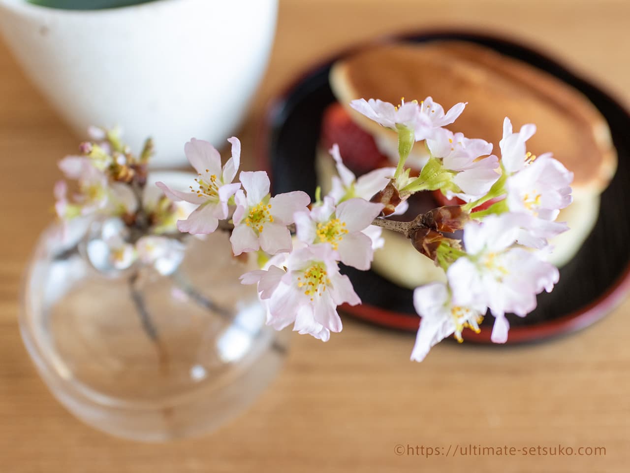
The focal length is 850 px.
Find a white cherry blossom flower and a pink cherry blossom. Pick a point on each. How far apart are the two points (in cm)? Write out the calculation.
White cherry blossom flower: pixel (498, 271), depth ≈ 18.2 cm
Pink cherry blossom: pixel (534, 186), depth ≈ 19.2 cm
Difference in the image plane ≈ 2.1 cm
Depth difference = 19.2 − 18.2 = 1.0 cm
Straight-line distance = √(difference in the image plane² + depth difference²) = √(2.1² + 1.0²) = 2.3 cm
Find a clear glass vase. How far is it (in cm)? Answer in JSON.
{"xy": [148, 337], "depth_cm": 29.0}
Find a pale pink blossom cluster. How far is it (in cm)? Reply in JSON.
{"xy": [353, 214], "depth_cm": 19.0}
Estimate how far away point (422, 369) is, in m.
0.31
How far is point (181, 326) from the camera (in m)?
0.29
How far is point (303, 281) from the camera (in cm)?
19.5
